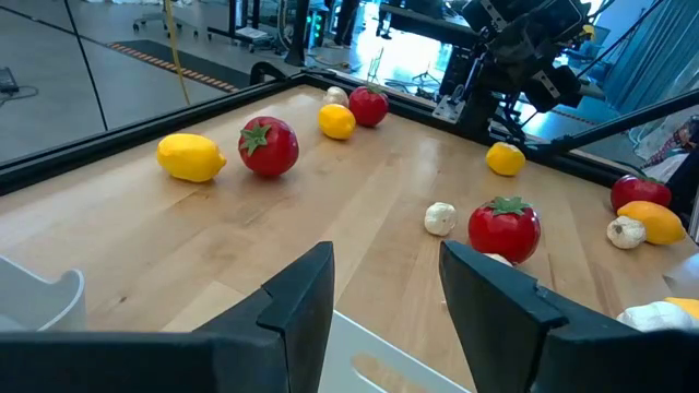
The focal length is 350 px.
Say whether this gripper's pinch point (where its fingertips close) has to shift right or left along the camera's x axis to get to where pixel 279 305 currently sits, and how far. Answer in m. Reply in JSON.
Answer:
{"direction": "left", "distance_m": 0.024}

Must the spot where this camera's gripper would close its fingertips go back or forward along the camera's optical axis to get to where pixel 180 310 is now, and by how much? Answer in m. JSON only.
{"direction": "forward", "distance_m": 0.142}

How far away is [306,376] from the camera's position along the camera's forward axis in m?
0.070

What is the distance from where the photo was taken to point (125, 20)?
3950mm

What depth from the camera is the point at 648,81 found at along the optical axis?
3646mm

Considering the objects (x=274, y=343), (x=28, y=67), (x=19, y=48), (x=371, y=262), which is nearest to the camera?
(x=274, y=343)

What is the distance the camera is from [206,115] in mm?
520

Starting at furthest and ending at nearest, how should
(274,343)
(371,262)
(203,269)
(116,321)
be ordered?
(371,262) → (203,269) → (116,321) → (274,343)

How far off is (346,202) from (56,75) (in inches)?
123.77

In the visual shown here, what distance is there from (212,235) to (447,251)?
0.272 metres

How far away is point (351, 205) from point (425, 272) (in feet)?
0.389

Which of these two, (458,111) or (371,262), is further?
(458,111)

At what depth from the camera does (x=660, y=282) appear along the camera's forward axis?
0.417 meters

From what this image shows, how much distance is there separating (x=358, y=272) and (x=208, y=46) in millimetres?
4313

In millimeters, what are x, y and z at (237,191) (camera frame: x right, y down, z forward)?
(-126, -9, 387)

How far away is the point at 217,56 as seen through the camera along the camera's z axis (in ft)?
12.214

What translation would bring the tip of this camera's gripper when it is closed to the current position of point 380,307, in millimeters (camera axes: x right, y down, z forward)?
(13, 70, 185)

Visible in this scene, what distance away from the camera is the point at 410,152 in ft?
1.890

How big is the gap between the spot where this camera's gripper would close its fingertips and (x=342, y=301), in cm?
19.3

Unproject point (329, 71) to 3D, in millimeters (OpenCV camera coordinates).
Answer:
(-51, -287, 787)

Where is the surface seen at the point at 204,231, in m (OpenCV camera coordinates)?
(-0.135, 0.029, 0.324)

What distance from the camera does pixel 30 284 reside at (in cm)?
18.6

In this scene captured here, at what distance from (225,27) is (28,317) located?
4.483 meters

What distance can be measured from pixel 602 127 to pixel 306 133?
1.699 feet

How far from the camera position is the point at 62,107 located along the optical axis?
7.186 ft

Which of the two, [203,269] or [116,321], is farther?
[203,269]
